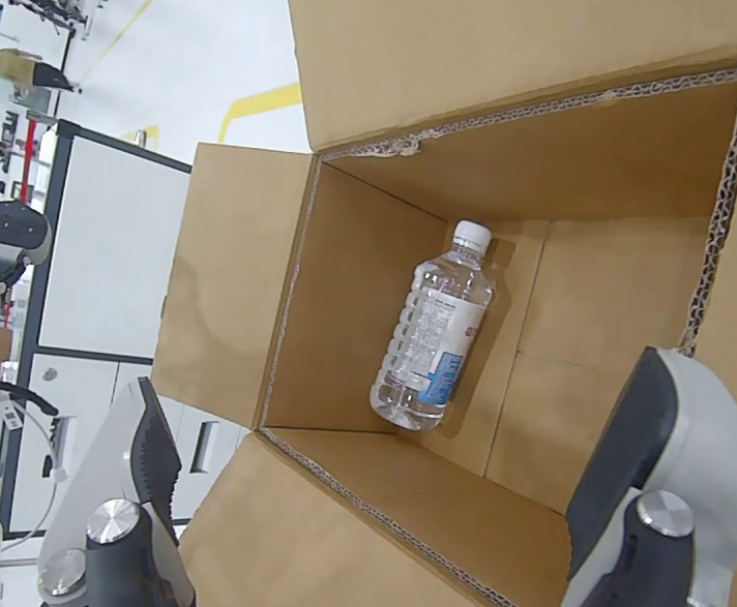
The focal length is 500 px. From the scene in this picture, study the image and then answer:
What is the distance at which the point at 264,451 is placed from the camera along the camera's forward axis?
1.203 feet

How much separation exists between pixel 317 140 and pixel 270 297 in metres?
0.130

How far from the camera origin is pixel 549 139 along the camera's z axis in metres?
0.264

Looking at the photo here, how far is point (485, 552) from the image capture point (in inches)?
10.31

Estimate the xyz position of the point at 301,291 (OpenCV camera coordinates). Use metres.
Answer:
(-0.054, -0.004, 0.412)

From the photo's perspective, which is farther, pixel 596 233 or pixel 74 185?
pixel 74 185

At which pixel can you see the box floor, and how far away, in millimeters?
(612, 294), 358 millimeters

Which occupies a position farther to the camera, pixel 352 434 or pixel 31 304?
pixel 31 304

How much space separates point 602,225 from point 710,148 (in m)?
0.150

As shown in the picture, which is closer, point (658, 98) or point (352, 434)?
point (658, 98)

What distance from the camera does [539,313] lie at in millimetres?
404

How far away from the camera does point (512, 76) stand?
9.43 inches

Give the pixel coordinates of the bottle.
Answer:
(438,330)

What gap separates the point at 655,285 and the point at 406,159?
191 mm

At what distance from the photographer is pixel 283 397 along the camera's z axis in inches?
16.29

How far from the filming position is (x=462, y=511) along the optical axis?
318 millimetres

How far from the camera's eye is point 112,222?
33.39 inches

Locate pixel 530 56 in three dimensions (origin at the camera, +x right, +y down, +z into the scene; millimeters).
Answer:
(74, -111, 230)

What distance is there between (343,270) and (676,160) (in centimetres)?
25.8
